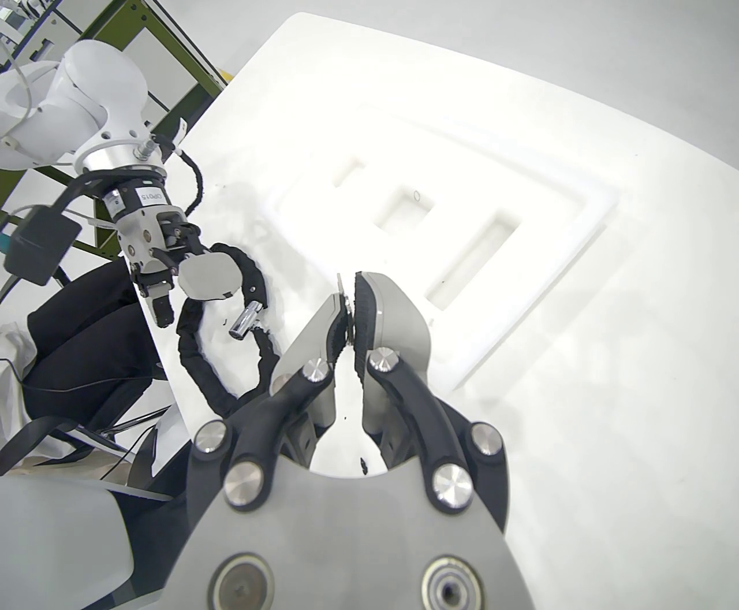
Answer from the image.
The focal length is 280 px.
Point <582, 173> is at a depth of 24 centimetres.
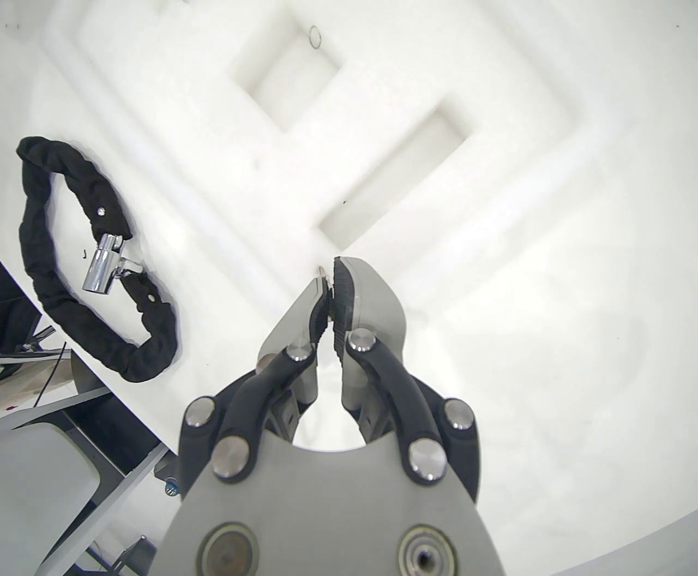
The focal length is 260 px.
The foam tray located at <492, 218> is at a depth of 14 centimetres.
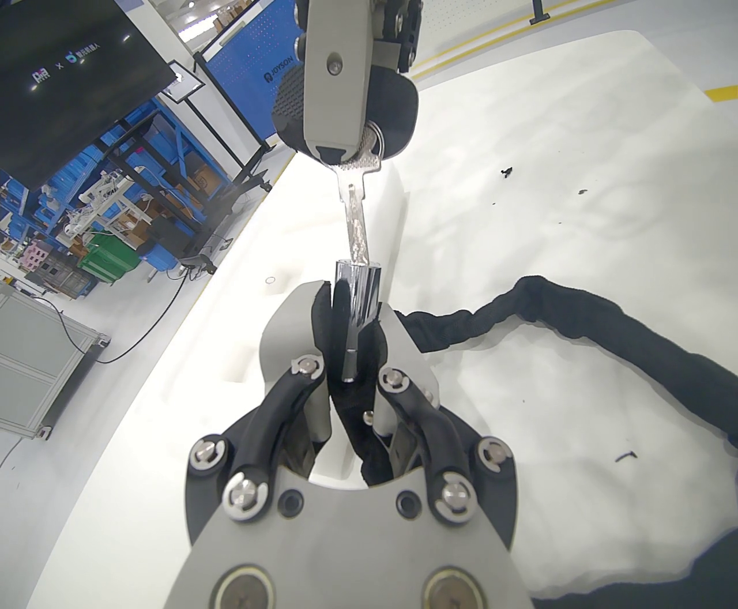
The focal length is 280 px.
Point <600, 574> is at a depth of 10 centimetres.
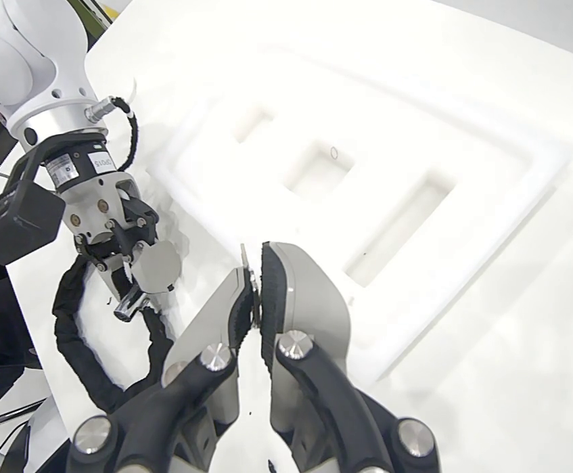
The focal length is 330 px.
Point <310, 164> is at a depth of 30 centimetres.
